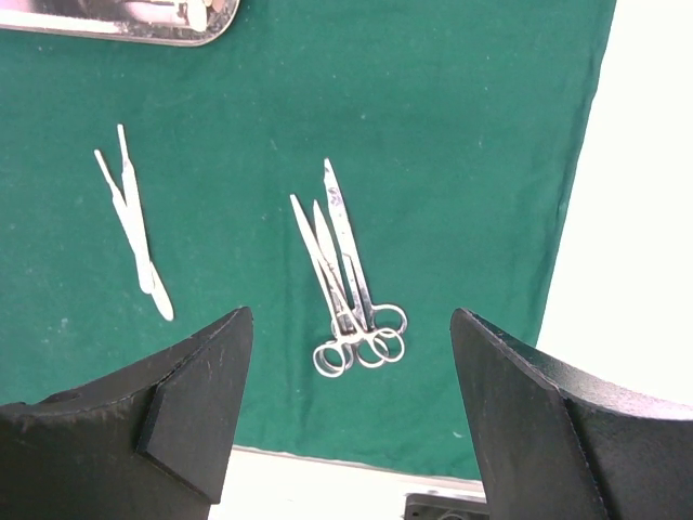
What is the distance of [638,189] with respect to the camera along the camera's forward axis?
0.252 meters

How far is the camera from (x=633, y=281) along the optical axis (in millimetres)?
275

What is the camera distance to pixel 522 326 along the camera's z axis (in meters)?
0.296

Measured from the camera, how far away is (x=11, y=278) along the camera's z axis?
13.58 inches

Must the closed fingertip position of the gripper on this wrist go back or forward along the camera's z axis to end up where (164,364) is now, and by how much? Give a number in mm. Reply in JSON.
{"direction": "back", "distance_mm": 56}

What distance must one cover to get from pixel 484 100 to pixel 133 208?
9.72 inches

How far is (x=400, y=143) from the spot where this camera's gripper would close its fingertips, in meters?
0.147

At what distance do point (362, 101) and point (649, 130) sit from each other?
16.5 centimetres

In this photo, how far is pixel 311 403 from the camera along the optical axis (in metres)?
0.351

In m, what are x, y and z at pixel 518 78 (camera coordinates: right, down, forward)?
(0.091, -0.105, 0.236)

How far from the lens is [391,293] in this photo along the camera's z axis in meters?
0.301

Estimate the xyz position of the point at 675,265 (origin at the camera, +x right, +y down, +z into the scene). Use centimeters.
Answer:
(20.4, -0.1, 26.8)

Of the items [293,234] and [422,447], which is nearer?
[293,234]

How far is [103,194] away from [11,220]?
8.7cm

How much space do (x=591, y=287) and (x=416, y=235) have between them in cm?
12.2

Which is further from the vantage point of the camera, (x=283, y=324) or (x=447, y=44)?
(x=283, y=324)

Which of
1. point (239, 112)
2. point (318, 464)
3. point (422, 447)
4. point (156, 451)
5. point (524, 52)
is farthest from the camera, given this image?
point (318, 464)

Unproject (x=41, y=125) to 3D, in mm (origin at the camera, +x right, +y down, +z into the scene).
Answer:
(-215, -97, 288)

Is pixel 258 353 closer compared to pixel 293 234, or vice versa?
pixel 293 234

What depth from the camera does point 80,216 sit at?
0.313 m

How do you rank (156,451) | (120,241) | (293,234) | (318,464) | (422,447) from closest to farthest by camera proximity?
(156,451), (293,234), (120,241), (422,447), (318,464)

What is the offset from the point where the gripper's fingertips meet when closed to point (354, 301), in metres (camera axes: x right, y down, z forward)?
(0.001, 0.007, 0.156)

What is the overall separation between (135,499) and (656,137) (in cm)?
29.1

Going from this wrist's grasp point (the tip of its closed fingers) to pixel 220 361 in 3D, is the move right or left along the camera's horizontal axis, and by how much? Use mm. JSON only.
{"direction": "left", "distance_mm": 35}

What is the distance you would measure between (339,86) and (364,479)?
32.5cm

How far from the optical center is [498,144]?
25.2cm

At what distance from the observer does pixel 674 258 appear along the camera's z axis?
26.6cm
